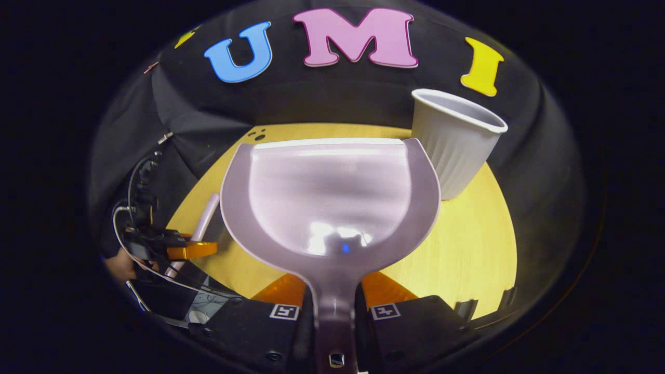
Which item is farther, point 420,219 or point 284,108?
point 284,108

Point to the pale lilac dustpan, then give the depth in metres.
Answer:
[332, 197], 0.166 metres

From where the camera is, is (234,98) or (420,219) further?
(234,98)

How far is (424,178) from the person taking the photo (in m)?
0.145

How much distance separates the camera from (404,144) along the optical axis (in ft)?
0.552

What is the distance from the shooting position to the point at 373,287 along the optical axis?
0.299ft

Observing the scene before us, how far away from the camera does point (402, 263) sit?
250mm

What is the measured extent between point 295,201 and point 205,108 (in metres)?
0.811

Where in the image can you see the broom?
(205,218)

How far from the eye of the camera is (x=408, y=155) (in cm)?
16.5

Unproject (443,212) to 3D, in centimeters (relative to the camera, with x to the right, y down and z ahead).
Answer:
(24.5, 5.3, 30.8)

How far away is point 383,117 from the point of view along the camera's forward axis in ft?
1.759

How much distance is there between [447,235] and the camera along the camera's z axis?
0.269m

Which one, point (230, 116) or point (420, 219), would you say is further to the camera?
point (230, 116)

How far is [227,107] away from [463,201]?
0.936 metres

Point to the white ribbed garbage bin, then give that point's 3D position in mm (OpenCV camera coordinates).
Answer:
(451, 143), at (186, -85, 203)

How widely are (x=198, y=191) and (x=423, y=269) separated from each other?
0.655 metres

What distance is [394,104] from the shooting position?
0.469m

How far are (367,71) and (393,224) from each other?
1.634ft

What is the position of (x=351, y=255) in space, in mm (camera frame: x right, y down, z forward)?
(16, 67, 140)
